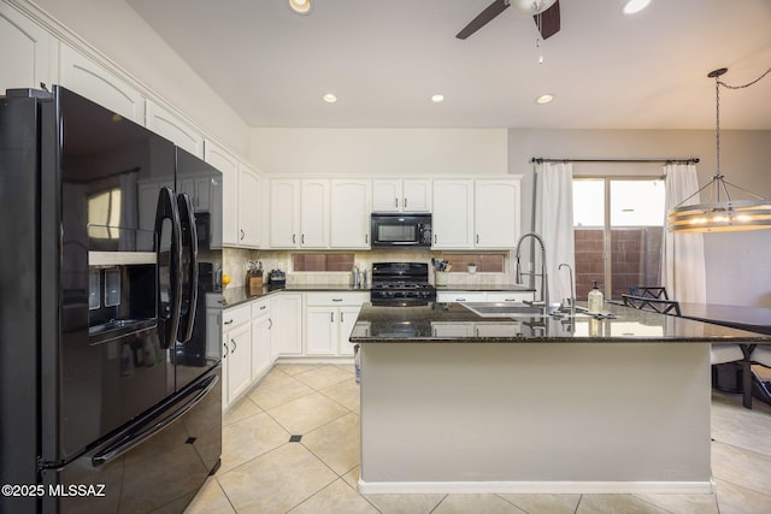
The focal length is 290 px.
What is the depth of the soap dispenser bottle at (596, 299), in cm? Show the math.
Endpoints: (595, 281), (595, 314)
Physical size ≈ 19.8 cm
Size in the image = 314 - 281 = 33 px
Distance from the camera = focal length × physical size / size in the image = 290 × 19.8 / 33 = 174.0 cm
